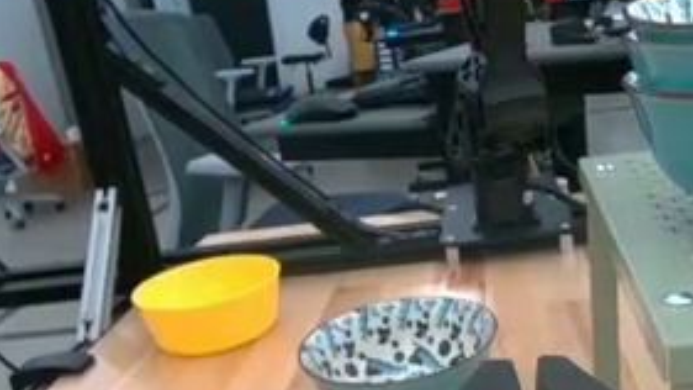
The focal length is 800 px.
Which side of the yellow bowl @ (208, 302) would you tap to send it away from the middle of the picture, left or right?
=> right
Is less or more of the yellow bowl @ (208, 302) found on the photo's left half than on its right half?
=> more
